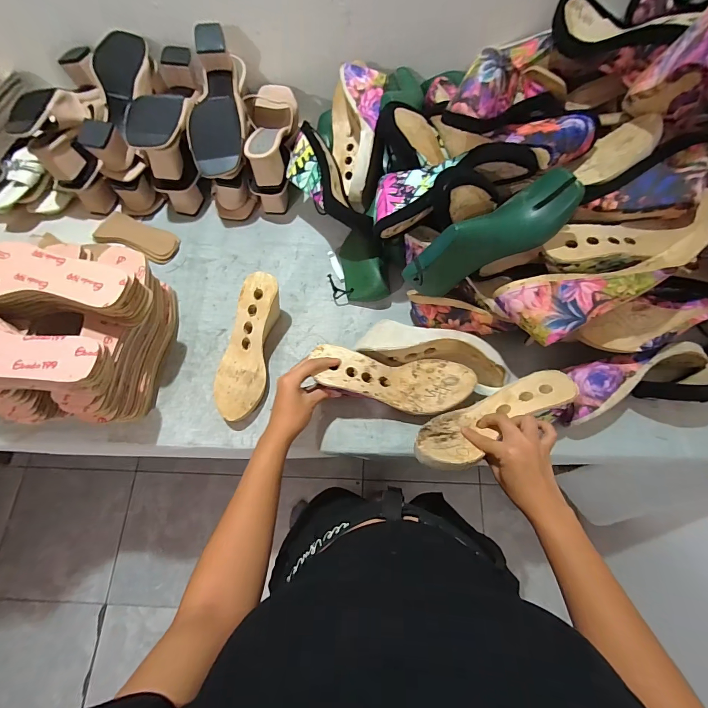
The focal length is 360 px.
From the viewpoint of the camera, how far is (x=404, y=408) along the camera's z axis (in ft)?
1.746

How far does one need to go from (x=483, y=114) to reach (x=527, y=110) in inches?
6.80

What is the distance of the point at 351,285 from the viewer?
0.623m

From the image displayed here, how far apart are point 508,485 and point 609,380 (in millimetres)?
234

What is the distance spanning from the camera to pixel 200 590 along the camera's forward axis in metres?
0.337

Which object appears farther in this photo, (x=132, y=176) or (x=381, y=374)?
(x=132, y=176)

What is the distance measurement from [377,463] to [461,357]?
802mm

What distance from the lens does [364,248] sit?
61.4 centimetres

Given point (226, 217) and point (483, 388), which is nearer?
point (483, 388)

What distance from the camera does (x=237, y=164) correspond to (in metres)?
0.616

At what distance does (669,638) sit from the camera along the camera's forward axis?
79.7cm

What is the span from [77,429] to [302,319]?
41.0 centimetres

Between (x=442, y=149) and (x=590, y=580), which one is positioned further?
(x=442, y=149)

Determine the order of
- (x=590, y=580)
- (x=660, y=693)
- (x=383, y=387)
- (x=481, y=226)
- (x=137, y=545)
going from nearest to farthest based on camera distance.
(x=660, y=693) < (x=590, y=580) < (x=481, y=226) < (x=383, y=387) < (x=137, y=545)

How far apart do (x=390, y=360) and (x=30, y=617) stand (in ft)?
4.752

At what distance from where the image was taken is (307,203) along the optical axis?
728 mm

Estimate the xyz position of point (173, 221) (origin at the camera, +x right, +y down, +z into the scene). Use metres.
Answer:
(-0.365, -0.267, 0.722)

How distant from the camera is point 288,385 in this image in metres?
0.474

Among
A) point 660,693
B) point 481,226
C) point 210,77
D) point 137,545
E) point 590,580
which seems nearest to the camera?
point 660,693

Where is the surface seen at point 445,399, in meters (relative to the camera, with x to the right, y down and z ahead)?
(0.136, 0.068, 0.534)

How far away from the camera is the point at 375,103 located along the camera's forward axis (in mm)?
584

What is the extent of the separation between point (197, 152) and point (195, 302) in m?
0.302

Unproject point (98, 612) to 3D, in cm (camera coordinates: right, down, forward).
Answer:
(-81.9, 83.0, 114.6)
